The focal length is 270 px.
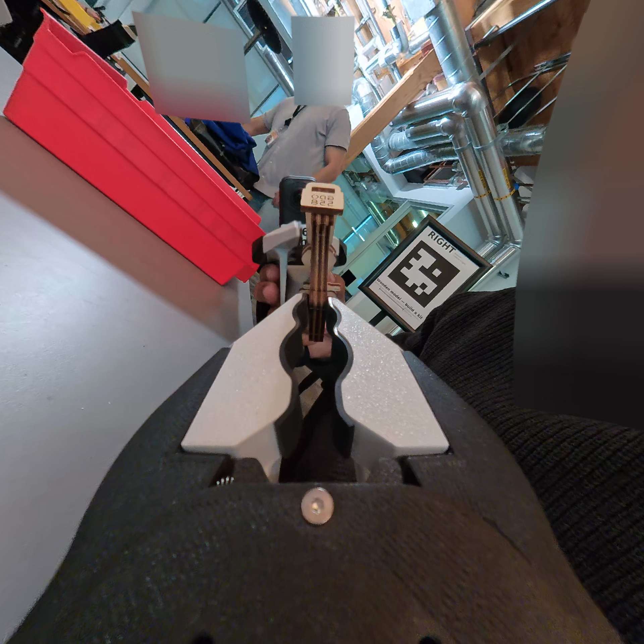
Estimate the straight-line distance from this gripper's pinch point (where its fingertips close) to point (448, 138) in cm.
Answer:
327.3

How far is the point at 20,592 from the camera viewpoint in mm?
81

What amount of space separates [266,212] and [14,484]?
1.716 m

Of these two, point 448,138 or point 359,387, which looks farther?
point 448,138

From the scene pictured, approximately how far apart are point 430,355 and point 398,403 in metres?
0.298

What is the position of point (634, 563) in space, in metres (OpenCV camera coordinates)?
(0.160, 0.124, 0.138)

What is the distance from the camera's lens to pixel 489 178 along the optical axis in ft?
7.976

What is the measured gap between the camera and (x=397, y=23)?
87.13 inches

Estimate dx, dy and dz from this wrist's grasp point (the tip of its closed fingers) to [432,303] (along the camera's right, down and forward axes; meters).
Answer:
(0.337, -0.041, 0.669)

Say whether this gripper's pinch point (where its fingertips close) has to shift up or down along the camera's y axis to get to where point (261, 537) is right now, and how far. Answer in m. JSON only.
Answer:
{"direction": "down", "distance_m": 0.051}

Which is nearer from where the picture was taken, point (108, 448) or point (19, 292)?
point (108, 448)

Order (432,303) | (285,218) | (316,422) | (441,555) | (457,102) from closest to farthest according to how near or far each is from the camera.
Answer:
(441,555) → (285,218) → (316,422) → (432,303) → (457,102)

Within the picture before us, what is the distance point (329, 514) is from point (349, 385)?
3.5cm

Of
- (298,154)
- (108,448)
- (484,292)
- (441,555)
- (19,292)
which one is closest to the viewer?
(441,555)

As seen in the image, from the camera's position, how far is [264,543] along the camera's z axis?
4.5 centimetres

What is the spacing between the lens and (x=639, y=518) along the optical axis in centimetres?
14.7

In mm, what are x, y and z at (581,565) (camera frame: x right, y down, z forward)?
(144, 134, 149)

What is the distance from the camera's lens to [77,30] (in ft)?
7.995

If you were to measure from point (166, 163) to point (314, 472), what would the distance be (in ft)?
1.199

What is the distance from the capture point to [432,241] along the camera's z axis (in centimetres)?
83.2

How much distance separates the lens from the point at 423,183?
12.799ft

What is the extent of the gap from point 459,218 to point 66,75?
3.469m

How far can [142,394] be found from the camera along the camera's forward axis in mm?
163

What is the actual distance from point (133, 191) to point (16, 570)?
354 millimetres

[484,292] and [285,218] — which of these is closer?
[285,218]

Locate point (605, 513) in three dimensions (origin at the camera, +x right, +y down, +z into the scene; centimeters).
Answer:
(16.3, 11.0, 15.5)

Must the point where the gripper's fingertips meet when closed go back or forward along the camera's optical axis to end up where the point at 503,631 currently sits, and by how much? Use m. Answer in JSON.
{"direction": "back", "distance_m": 0.115}
